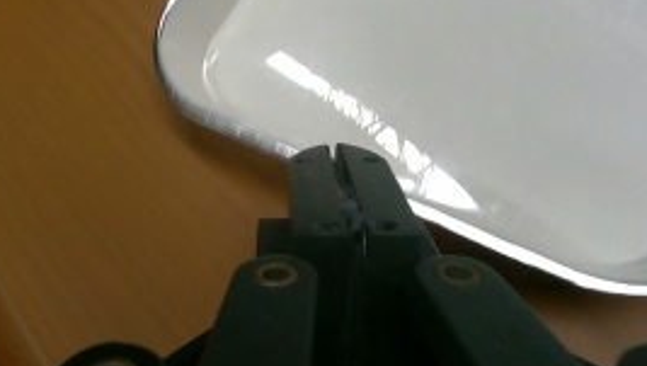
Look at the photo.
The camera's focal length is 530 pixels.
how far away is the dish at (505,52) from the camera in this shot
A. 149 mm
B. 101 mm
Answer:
A
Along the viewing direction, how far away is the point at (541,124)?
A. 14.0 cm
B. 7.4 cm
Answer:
A
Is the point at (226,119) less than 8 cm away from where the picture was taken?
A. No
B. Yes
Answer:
A
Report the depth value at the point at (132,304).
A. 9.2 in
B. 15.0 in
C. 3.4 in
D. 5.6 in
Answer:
D
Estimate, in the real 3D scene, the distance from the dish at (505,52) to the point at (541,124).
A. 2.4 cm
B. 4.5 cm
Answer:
A
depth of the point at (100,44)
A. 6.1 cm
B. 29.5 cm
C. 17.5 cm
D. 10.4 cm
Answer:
C
